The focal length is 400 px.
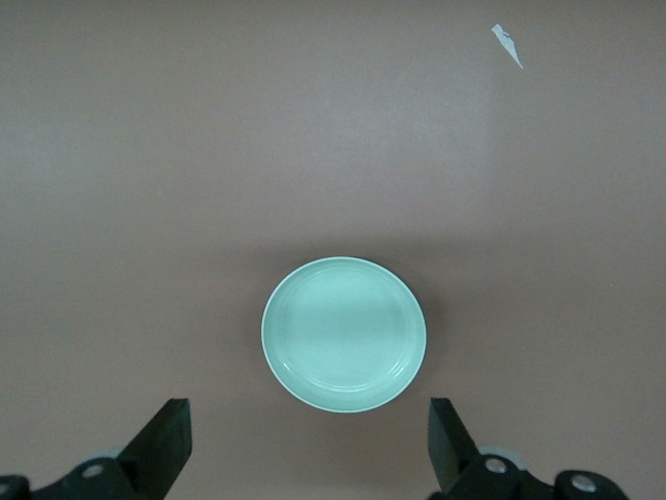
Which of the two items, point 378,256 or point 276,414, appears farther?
point 276,414

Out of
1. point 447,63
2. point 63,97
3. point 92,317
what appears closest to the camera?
point 447,63

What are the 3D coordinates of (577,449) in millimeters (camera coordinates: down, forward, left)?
(247, 508, -306)

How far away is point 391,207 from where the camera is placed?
47.4cm

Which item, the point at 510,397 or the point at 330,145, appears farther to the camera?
the point at 510,397

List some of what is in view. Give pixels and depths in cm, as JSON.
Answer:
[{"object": "green plate", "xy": [343, 335], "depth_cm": 50.1}, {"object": "white scrap", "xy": [507, 44], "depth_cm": 43.2}]

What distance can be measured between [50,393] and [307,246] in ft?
1.381

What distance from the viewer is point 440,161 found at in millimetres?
460

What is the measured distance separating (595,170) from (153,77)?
0.517 metres

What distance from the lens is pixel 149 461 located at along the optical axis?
4.63 inches

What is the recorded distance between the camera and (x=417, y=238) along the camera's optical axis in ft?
1.566

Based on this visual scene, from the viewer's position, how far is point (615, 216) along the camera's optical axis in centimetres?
45.4

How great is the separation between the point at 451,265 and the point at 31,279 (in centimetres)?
54.1

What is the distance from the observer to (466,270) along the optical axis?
47.9 cm

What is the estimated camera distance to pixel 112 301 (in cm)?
52.3

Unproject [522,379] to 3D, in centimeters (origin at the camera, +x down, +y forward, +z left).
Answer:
(15.5, 49.7, -23.2)

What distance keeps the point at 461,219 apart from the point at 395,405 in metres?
0.250

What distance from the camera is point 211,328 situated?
0.519 m
